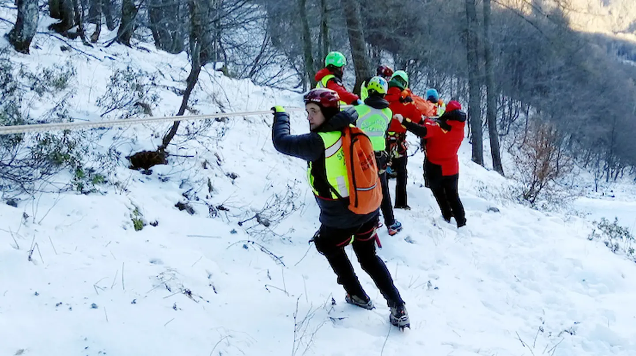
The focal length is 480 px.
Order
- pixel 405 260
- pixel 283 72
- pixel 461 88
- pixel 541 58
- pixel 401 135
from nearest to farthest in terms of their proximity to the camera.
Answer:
pixel 405 260
pixel 401 135
pixel 283 72
pixel 461 88
pixel 541 58

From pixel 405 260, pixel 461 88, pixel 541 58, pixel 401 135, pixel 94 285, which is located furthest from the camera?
pixel 541 58

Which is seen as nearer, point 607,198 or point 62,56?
point 62,56

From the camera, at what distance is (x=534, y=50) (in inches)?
1652

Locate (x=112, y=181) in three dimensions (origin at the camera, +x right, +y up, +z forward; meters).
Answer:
(-2.14, -0.04, 4.96)

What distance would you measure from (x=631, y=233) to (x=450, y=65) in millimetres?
21654

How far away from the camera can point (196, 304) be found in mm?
3689

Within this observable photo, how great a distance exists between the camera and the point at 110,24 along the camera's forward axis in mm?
13289

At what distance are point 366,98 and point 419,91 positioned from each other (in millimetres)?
26613

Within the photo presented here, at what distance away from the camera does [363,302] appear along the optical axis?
419 centimetres

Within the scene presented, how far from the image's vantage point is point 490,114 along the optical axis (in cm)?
1875

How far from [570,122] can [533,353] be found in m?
47.6

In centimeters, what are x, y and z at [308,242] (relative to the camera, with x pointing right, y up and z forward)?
(-10, -72, 529)

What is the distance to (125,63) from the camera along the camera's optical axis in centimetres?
835

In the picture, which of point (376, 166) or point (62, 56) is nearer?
point (376, 166)

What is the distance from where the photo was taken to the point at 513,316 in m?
4.80

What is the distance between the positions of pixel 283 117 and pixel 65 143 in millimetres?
2628

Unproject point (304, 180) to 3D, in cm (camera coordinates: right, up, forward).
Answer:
(-22, -3, 739)

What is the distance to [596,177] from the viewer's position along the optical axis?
4812 cm

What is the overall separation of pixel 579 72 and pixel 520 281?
146 feet

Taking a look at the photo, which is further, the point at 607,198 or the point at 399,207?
the point at 607,198

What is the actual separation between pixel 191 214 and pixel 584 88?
5155 cm

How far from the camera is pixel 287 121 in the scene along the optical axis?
12.6 feet
